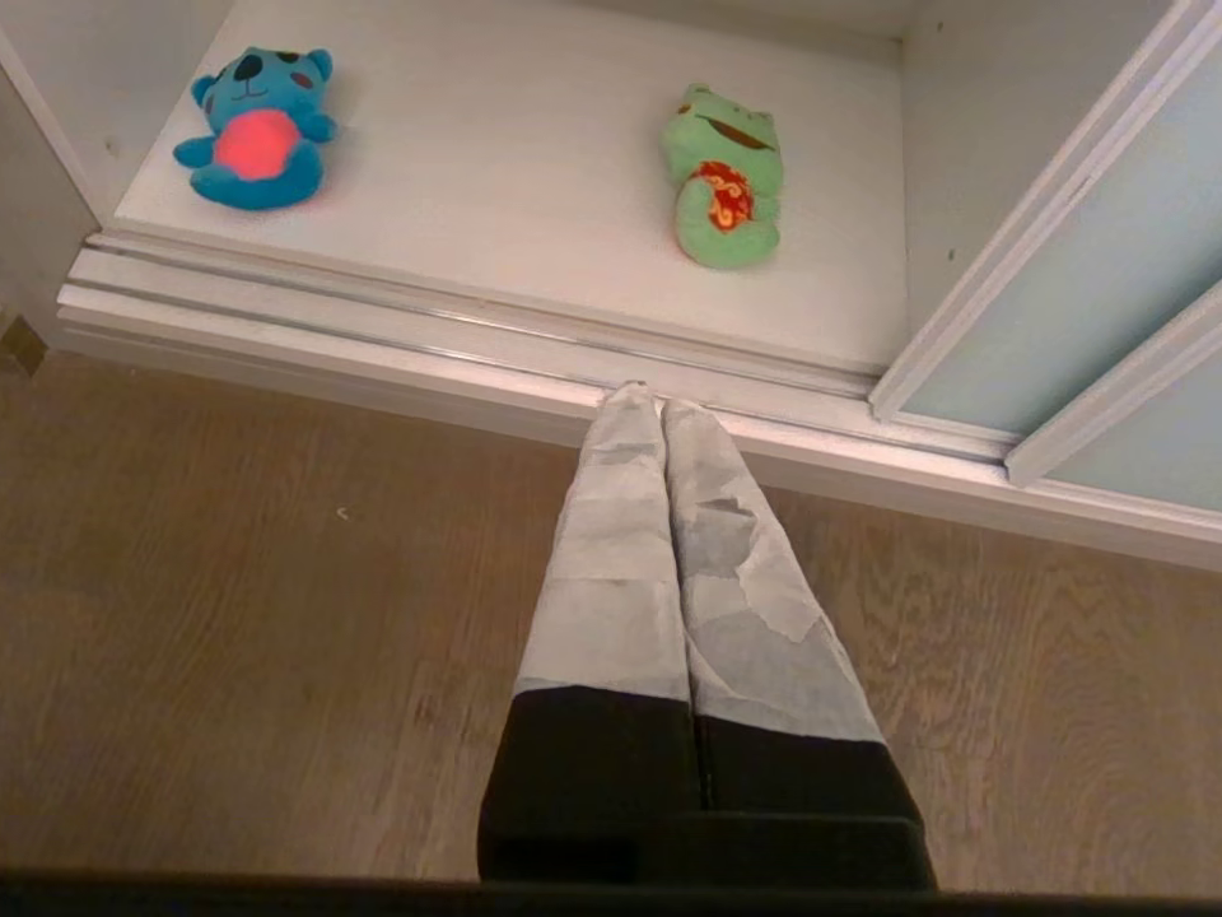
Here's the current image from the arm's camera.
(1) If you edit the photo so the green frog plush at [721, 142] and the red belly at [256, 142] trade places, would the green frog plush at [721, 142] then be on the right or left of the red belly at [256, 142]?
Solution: left
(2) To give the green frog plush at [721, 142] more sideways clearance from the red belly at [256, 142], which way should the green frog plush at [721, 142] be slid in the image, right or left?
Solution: right
